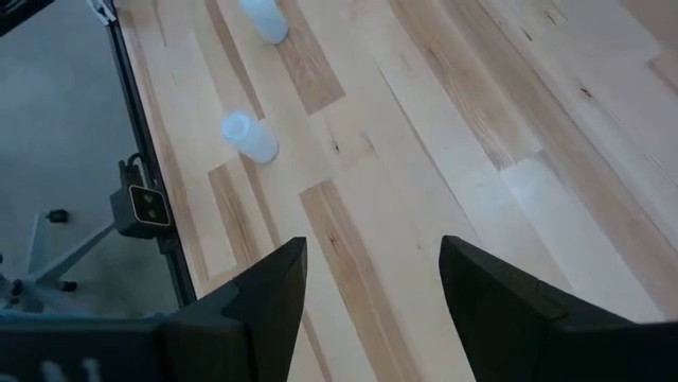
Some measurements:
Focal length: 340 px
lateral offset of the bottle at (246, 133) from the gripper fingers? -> 9.9 cm left
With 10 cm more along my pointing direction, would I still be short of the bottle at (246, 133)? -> Yes
